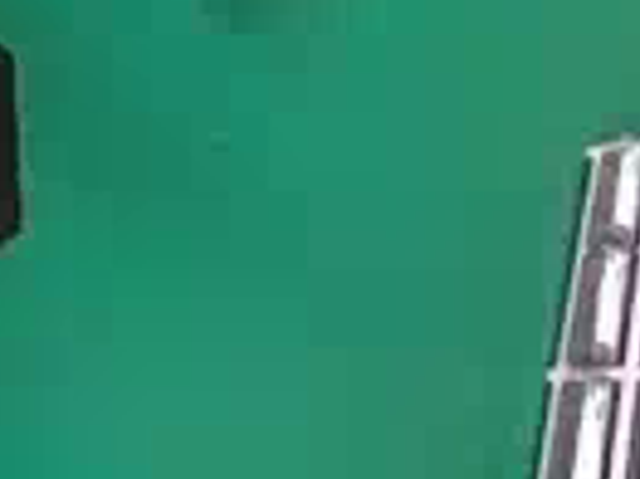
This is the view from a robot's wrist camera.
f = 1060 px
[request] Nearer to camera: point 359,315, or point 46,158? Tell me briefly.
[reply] Point 46,158 is nearer the lens.
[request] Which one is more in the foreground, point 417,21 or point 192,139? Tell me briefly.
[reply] I'd say point 192,139.
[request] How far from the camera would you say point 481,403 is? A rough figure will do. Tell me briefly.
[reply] It's 56 cm away.
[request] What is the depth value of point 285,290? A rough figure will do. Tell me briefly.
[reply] 45 cm or so.
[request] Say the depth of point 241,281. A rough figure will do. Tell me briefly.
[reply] It's roughly 43 cm from the lens.
